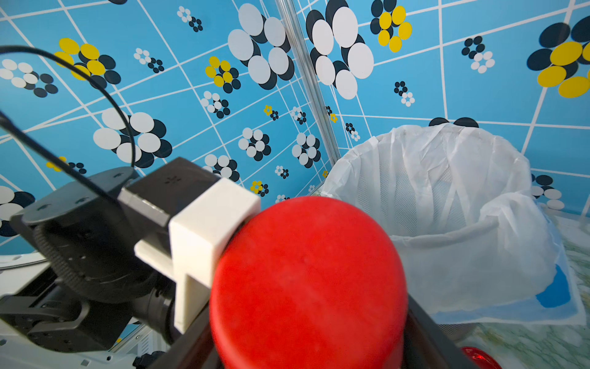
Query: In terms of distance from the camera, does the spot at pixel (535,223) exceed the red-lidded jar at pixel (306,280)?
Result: Yes.
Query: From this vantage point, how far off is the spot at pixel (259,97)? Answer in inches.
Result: Its depth is about 26.7 in.
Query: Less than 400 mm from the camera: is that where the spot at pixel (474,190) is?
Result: Yes.
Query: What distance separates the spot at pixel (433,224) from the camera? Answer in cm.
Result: I'd say 41.4 cm.
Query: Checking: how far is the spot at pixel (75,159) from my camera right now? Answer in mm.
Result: That's 458 mm.
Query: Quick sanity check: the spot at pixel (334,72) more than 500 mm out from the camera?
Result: Yes.
